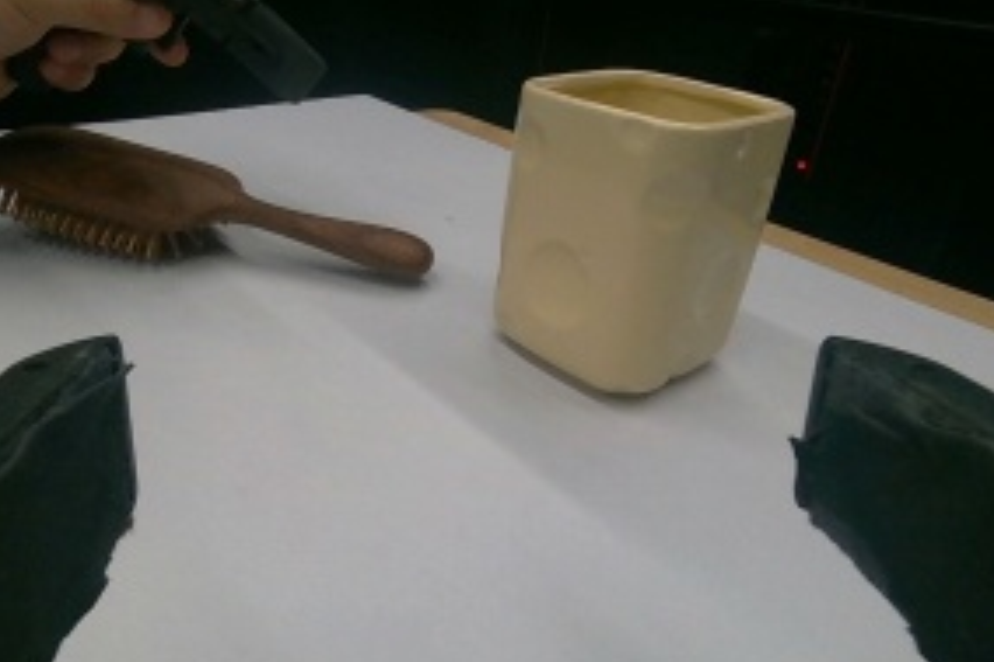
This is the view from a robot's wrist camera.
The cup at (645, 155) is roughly 9.3cm across.
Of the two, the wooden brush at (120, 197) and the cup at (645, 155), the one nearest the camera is the cup.
